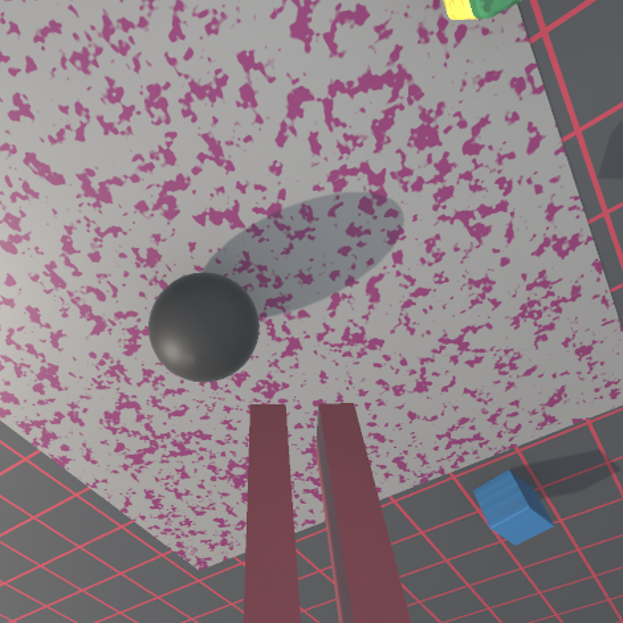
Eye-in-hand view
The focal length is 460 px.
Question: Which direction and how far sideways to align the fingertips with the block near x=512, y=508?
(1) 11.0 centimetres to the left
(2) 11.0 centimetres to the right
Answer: (2)

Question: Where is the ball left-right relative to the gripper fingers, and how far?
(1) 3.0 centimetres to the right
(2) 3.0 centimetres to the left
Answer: (2)

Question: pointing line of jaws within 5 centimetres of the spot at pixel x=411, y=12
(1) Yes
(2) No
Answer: (2)

